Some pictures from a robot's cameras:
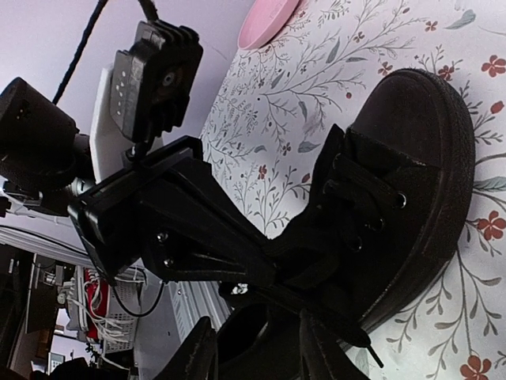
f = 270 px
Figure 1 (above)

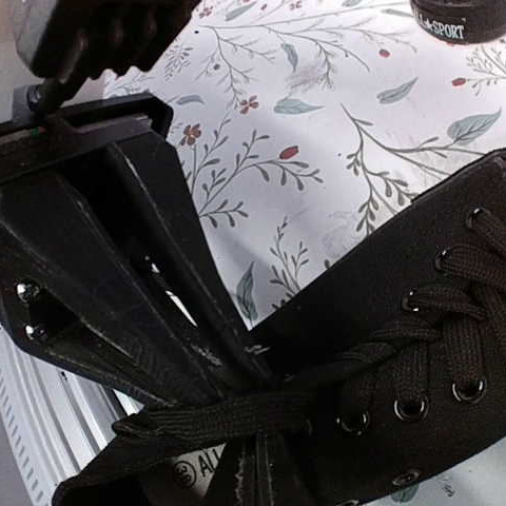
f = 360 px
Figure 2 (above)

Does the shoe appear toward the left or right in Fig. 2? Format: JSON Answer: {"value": "right"}
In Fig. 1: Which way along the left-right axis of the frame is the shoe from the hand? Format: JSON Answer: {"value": "right"}
